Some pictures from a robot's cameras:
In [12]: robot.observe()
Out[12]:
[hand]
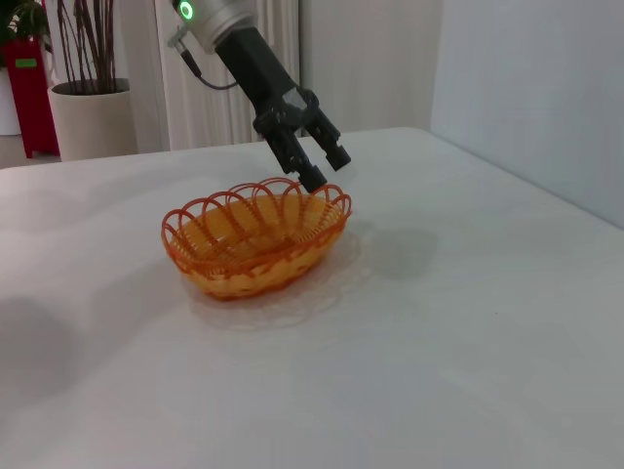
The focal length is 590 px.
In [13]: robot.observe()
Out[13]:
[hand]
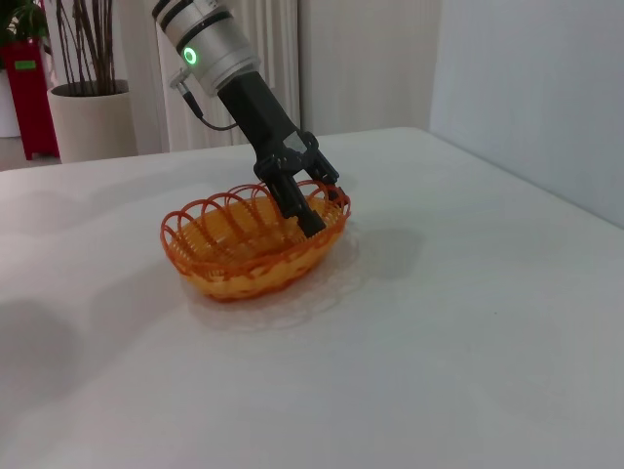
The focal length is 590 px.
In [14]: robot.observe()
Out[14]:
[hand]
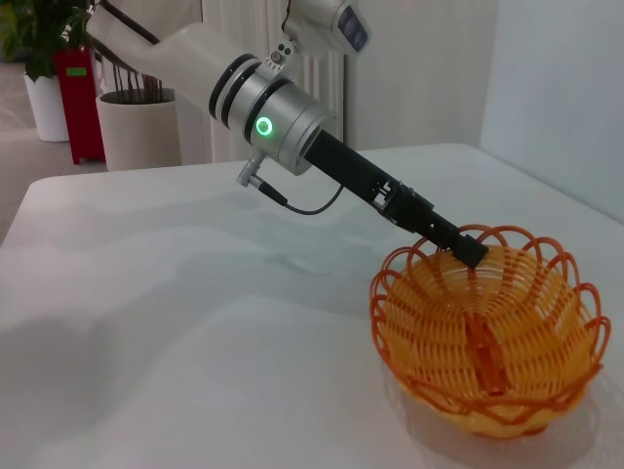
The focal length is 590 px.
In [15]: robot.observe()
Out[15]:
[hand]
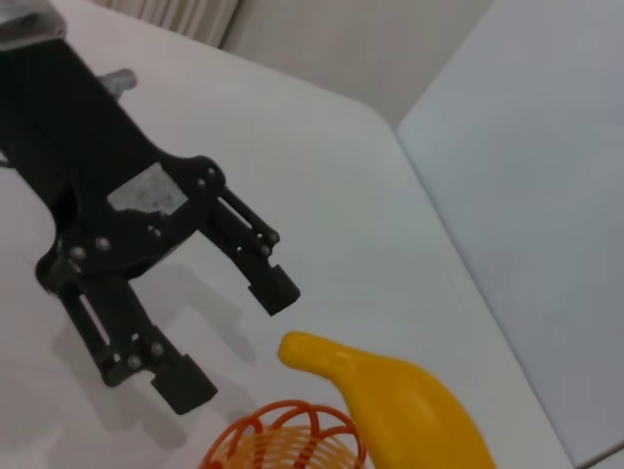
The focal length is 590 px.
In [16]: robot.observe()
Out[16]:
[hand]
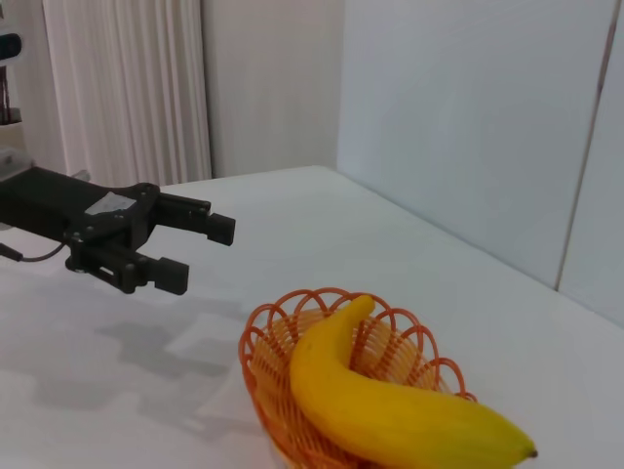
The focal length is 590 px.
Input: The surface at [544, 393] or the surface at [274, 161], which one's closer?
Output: surface at [544, 393]
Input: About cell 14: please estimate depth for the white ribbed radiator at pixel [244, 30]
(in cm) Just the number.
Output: 141.7
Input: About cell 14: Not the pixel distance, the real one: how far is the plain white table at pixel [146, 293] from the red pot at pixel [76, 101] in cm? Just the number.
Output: 215.4
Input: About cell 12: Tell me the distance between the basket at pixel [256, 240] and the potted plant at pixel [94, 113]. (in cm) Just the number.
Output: 144.2
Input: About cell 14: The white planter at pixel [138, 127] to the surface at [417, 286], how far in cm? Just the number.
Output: 158.9
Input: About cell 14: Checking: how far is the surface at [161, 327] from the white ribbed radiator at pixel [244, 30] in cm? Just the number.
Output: 113.9
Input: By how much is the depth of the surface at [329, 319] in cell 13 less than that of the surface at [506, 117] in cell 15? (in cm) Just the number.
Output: 11.9
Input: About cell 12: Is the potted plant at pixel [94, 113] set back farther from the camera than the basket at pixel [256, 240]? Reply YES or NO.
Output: YES
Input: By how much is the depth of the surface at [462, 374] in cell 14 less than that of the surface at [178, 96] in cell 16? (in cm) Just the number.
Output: 116.7
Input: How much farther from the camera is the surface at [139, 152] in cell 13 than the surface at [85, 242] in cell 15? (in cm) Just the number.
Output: 153.2
